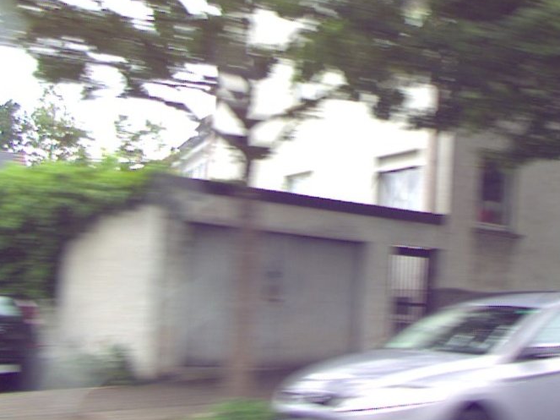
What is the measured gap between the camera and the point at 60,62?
33.5 ft

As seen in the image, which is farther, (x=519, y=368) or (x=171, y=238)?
(x=171, y=238)

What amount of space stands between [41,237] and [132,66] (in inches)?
217

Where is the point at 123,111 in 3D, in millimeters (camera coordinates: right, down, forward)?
(-5440, -3256, 29519)

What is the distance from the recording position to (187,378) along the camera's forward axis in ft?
37.5

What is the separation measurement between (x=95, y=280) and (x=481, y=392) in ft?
26.9

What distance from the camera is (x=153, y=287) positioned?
11736 mm

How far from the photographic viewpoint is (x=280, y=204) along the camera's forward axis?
42.1 ft

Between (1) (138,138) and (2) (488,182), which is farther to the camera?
(1) (138,138)

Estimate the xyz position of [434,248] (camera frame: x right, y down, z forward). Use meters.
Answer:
(2.69, 0.66, 14.34)

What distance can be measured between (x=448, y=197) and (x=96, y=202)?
593cm

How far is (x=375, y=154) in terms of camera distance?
646 inches

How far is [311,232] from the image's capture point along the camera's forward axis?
13.4 meters

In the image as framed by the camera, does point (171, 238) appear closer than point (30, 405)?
No

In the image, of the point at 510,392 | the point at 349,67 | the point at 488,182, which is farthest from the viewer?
the point at 488,182

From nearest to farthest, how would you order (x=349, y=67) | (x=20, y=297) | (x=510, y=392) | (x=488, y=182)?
(x=510, y=392) → (x=349, y=67) → (x=20, y=297) → (x=488, y=182)

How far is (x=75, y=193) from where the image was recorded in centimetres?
1340

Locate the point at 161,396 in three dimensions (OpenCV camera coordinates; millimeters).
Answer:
(-1413, 2159, 9906)

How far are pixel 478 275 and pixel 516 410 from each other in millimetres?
8526

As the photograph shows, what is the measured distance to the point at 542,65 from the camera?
33.1 ft

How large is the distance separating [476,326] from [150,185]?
5304 mm

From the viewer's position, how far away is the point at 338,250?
1365 centimetres

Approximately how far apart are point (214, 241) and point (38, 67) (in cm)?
358
